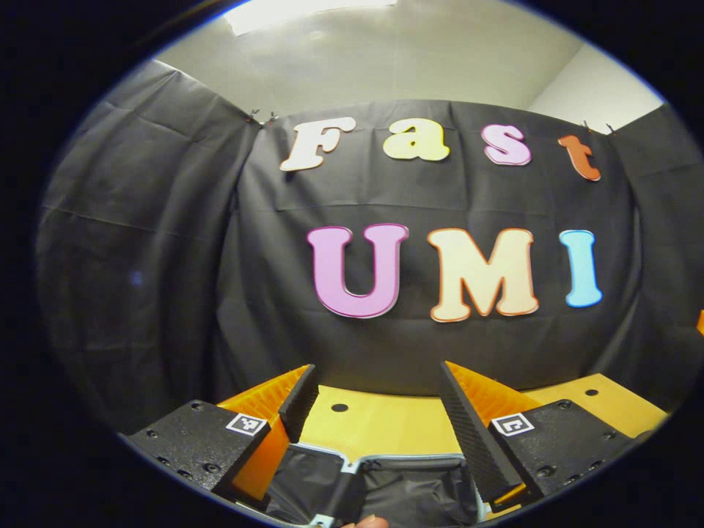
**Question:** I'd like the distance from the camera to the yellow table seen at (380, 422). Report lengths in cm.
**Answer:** Close to 49.9 cm.

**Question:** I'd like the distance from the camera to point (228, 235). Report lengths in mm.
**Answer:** 790 mm, roughly.

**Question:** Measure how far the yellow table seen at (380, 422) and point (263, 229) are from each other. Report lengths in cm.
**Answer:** About 77.1 cm.

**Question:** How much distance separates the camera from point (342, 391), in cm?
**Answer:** It's roughly 68.9 cm from the lens.

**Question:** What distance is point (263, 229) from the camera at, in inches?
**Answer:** It's about 30.1 in away.

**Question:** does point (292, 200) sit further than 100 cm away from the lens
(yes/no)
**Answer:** No.

